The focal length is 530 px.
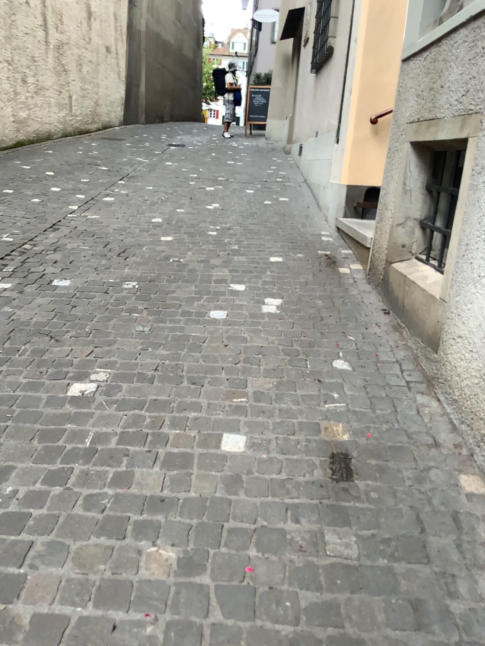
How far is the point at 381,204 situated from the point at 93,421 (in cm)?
232

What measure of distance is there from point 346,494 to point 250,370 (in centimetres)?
87

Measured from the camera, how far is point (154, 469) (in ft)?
5.99

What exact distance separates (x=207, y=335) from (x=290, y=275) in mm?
1139

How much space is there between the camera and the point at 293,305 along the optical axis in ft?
10.6

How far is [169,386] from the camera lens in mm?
2338

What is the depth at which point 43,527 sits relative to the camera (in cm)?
157

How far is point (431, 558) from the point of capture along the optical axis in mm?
1524

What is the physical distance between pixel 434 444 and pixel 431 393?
37 centimetres

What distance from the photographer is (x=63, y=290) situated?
3.35 m

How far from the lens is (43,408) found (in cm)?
214

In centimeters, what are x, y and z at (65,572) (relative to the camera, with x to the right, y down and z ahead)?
(-47, 69, 142)

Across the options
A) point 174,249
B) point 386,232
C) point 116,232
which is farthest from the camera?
point 116,232

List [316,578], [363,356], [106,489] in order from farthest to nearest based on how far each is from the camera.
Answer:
[363,356] > [106,489] > [316,578]

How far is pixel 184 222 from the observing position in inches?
196

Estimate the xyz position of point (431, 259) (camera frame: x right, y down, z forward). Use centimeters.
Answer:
(98, -29, 274)

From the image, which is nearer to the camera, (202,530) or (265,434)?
(202,530)

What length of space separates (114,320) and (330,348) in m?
1.19

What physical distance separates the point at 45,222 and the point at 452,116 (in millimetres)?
3731

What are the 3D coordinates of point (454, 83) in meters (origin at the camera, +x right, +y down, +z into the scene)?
(0.95, -1.04, 2.38)

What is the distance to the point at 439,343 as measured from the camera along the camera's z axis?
2.33 metres

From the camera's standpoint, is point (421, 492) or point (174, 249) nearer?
point (421, 492)

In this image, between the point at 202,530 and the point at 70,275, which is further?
the point at 70,275
